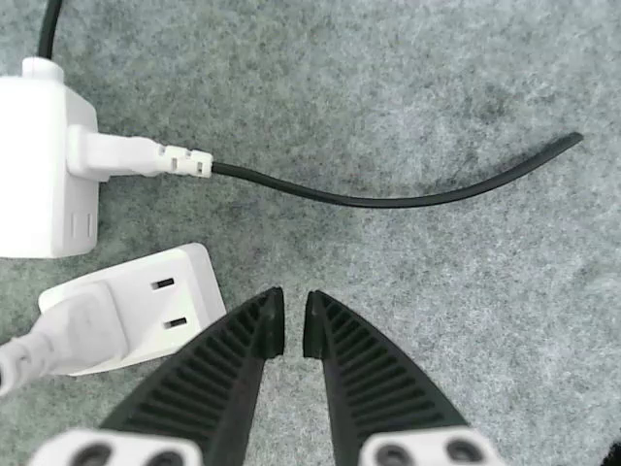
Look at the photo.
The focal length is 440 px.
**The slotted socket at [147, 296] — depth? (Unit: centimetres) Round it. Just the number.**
13

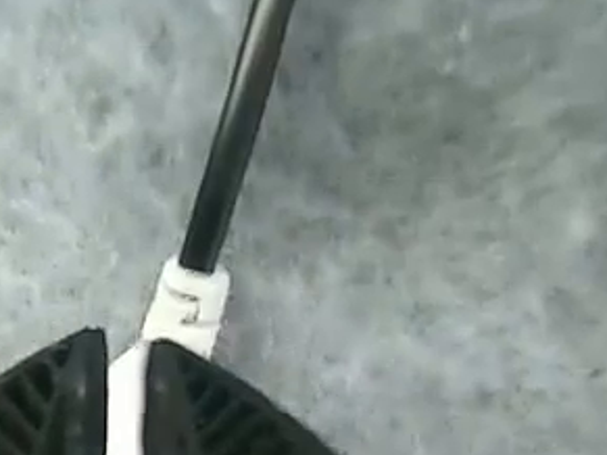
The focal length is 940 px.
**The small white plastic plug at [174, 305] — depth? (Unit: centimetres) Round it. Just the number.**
14

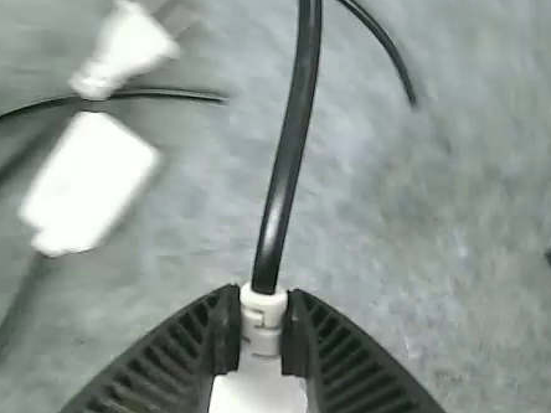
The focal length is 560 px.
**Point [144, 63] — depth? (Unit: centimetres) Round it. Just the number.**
23

